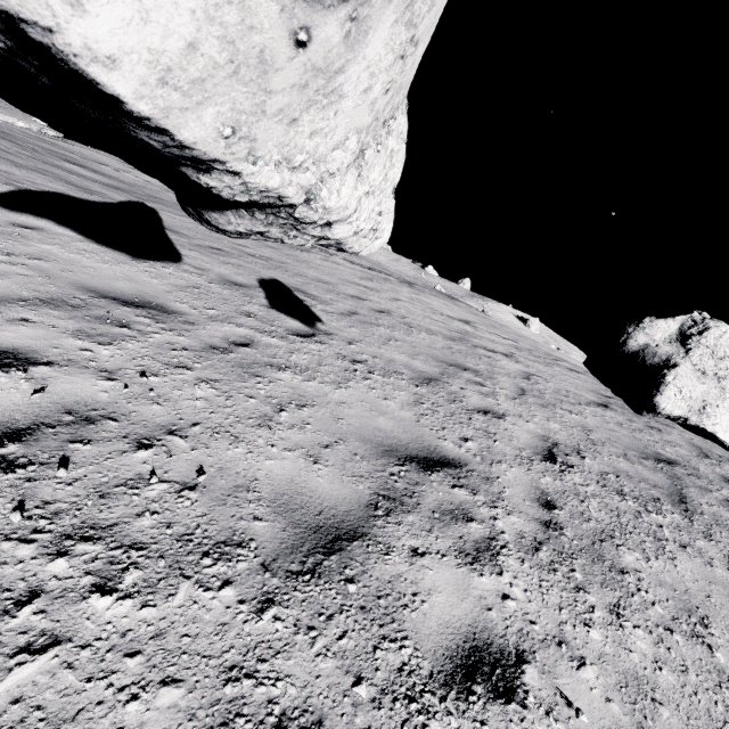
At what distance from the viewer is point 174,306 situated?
16.6 ft

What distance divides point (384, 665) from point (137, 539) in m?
1.50

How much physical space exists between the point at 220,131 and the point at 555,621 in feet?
11.1

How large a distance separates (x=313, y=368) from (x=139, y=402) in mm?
2268

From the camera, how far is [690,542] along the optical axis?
14.5 feet

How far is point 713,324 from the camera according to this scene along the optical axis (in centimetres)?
208

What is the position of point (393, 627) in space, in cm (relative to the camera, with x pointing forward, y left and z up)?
(212, -17, -153)

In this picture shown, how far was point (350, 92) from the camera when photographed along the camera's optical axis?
3.04 ft

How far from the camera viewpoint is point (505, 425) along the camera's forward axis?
5.66 metres

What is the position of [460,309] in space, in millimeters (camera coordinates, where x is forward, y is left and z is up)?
(17469, -4613, 2648)

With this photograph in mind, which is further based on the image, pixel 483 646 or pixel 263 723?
pixel 483 646

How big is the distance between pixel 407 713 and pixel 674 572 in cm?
358

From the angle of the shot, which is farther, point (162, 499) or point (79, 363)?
point (79, 363)

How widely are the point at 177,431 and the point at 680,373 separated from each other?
3390mm

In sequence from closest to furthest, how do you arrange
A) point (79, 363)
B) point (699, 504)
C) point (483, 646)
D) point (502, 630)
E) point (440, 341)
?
point (483, 646), point (502, 630), point (79, 363), point (699, 504), point (440, 341)

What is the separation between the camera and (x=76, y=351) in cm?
335

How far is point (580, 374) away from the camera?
12859mm

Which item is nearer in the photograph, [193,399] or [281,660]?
[281,660]

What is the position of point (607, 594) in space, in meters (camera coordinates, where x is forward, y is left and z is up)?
(3.05, -2.04, -1.92)

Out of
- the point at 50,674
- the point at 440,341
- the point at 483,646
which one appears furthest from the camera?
the point at 440,341

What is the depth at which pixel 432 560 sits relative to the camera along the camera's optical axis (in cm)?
267

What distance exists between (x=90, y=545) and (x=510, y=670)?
246 cm

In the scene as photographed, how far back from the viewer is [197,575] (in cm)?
197
